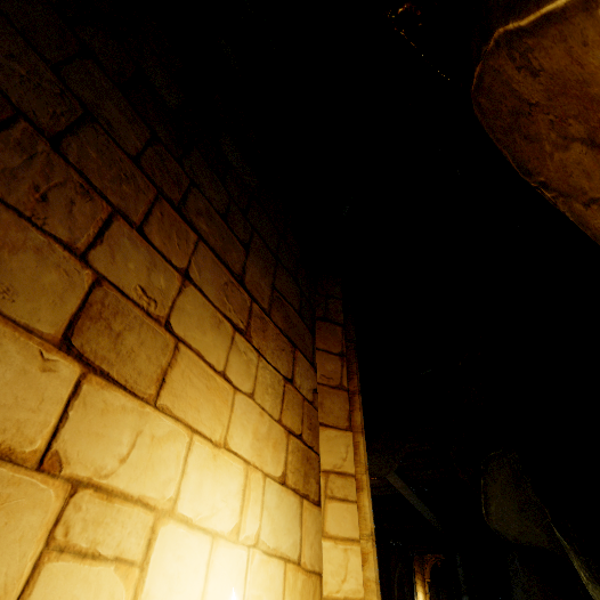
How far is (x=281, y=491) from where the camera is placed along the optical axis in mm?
2019

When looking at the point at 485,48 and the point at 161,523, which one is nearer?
the point at 161,523

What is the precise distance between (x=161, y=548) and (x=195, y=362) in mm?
729

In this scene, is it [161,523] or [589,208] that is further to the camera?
[589,208]

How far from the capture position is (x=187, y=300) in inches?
72.4

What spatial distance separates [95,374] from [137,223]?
742 millimetres

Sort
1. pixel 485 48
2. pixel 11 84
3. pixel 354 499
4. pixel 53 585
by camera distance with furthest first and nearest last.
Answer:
1. pixel 354 499
2. pixel 485 48
3. pixel 11 84
4. pixel 53 585

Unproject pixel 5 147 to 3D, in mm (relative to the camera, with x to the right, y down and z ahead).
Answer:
(-968, -500, 1274)

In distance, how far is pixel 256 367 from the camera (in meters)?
2.20

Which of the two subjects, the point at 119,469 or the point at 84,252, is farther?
the point at 84,252

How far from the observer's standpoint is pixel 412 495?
10603 millimetres

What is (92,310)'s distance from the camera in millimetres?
1362

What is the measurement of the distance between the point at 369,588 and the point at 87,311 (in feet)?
7.08

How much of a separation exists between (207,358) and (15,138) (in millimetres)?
1111

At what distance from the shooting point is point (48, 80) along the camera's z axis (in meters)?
1.53

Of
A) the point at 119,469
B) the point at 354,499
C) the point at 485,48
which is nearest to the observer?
the point at 119,469

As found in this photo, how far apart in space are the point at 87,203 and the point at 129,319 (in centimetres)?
49

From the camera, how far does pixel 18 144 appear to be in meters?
1.32

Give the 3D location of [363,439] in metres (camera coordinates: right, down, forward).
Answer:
(0.48, 1.05, 2.70)

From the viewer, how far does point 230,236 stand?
8.03 feet

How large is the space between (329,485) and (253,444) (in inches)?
33.3

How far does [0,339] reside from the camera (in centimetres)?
108

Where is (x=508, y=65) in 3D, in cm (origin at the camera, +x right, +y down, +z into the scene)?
(103, -115, 175)
